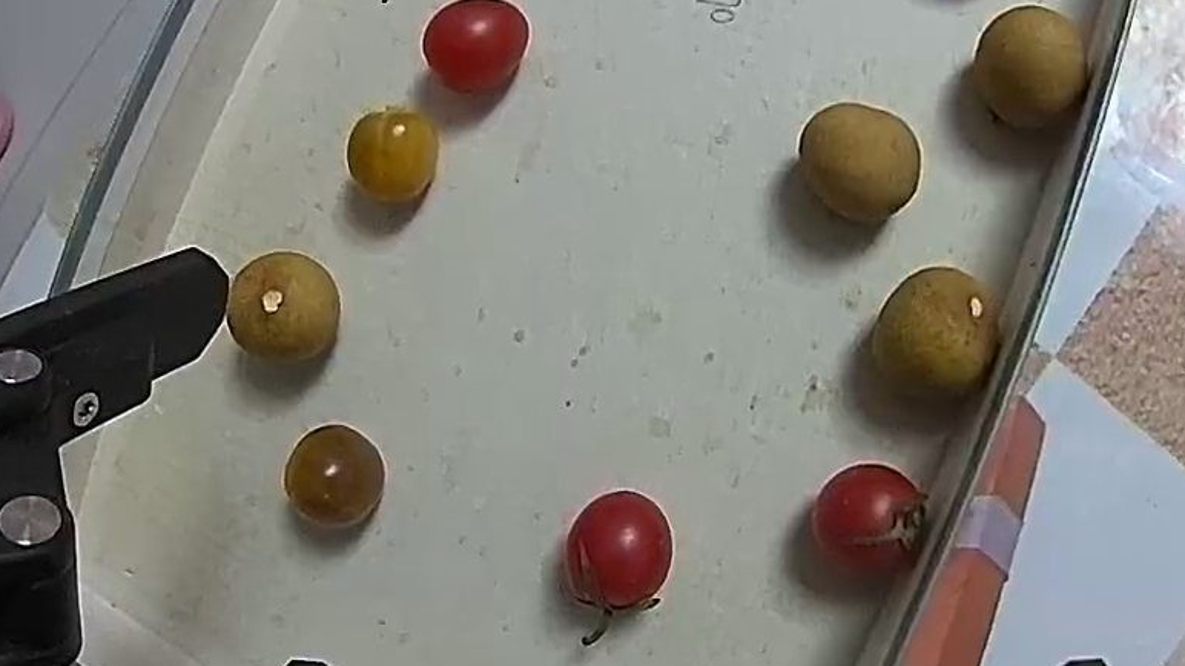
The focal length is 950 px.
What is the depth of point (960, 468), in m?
0.176
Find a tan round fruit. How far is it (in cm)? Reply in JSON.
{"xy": [855, 151], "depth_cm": 18.1}
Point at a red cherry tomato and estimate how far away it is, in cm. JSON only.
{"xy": [617, 553], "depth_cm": 18.6}
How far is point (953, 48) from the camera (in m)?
0.202
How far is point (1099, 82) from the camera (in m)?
0.170
